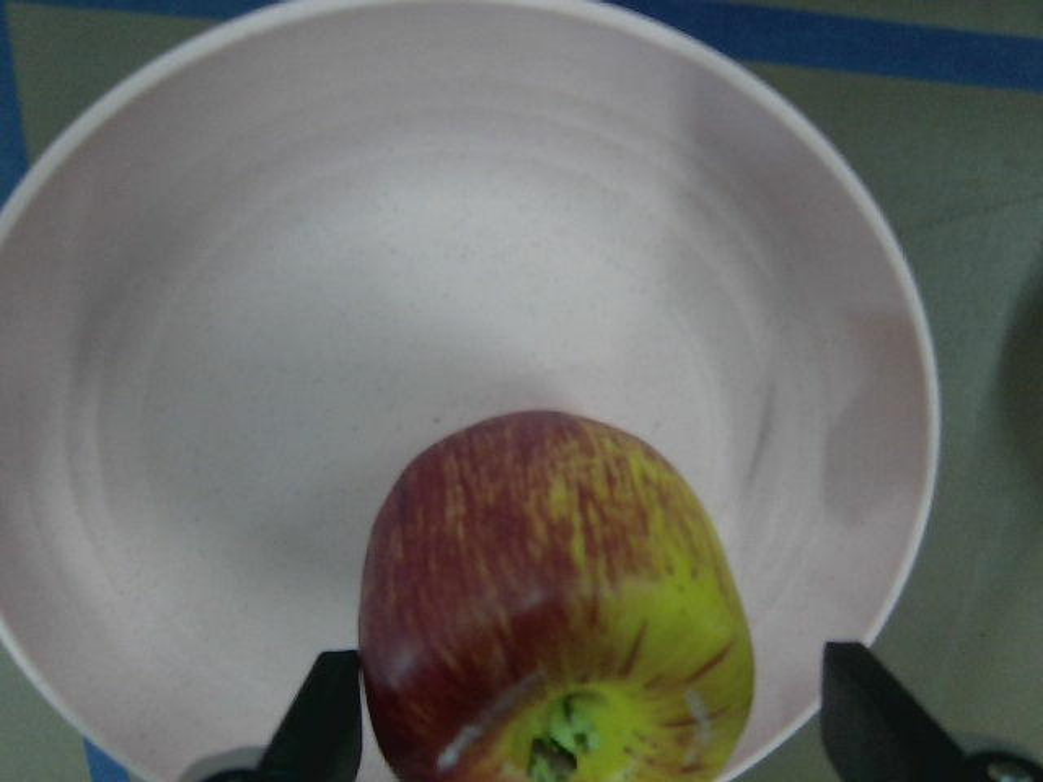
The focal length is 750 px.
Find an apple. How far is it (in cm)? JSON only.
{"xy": [556, 634], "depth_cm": 11.1}
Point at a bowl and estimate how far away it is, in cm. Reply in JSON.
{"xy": [349, 232], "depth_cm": 14.7}
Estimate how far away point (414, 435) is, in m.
0.166
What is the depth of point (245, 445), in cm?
16.3
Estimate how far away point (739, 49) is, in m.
0.147
